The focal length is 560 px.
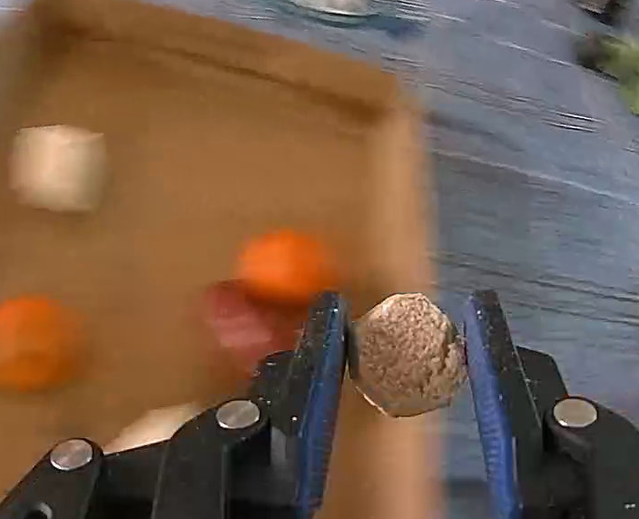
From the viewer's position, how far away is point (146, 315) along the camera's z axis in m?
0.205

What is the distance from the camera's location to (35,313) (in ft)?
0.549

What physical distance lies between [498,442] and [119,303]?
0.534 ft

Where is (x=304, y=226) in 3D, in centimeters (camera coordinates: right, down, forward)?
(-0.7, -1.5, 24.9)

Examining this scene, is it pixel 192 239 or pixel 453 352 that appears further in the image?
pixel 192 239

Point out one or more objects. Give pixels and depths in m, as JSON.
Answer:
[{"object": "cardboard tray", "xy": [410, 206], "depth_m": 0.232}, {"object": "rough grey-brown round fruit", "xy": [410, 354], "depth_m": 0.115}]

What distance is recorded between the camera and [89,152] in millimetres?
211

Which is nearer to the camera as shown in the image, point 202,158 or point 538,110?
point 202,158

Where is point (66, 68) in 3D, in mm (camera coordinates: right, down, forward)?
(-134, -91, 255)

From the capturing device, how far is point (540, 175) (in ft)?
1.034

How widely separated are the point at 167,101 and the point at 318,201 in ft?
0.300

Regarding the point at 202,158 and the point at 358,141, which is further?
the point at 358,141

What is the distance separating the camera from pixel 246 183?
25.2cm

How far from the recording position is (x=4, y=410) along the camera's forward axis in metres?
0.169

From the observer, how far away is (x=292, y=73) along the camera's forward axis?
271mm

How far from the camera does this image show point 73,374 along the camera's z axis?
18.4cm

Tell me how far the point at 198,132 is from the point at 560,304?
19.9cm

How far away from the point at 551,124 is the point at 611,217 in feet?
0.263
